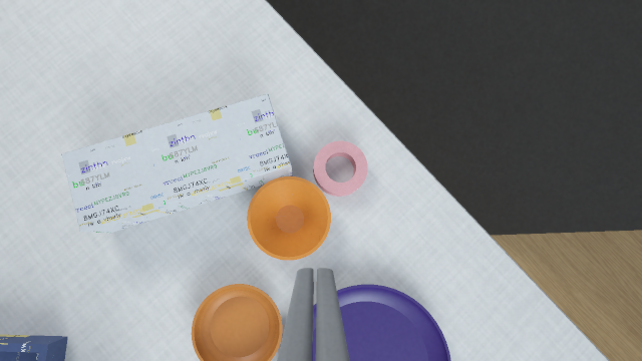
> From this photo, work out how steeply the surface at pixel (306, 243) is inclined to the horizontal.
47°.
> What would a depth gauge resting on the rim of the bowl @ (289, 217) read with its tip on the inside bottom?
2.5 cm.
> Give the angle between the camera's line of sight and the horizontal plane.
81°.
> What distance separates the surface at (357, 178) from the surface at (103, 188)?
23.8 cm.
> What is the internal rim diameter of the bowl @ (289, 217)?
7.6 cm.
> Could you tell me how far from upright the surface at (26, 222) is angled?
90°.
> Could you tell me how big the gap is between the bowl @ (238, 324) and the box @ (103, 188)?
8.6 cm.
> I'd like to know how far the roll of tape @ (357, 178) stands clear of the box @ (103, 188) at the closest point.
2.2 cm.
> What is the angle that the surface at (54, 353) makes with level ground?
90°.
